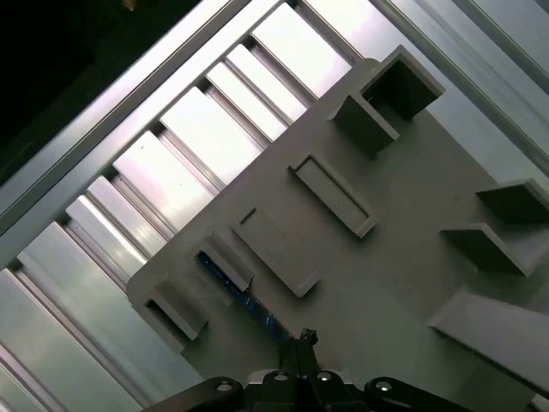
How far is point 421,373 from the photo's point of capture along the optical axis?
200 mm

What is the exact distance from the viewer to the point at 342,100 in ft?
0.674

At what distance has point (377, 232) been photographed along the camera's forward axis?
20.2cm

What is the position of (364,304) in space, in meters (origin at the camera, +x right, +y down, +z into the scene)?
(0.054, 0.055, 0.200)

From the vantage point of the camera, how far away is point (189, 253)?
0.199 m

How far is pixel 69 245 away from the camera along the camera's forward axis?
0.202m

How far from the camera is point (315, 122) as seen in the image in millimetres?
205

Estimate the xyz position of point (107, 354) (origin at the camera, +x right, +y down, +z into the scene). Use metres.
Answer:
(-0.098, 0.085, 0.200)

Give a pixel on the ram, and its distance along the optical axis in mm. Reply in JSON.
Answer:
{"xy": [248, 300], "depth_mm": 185}

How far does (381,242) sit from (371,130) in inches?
2.65

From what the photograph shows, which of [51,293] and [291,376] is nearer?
[291,376]

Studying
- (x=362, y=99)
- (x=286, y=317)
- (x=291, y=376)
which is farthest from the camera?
(x=286, y=317)

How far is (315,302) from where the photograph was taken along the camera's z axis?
19.9cm

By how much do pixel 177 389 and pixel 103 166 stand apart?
0.141 meters

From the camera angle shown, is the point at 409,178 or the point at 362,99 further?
the point at 409,178

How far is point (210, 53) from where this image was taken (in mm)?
211

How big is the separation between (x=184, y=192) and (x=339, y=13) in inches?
5.90

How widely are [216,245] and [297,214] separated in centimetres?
5.0
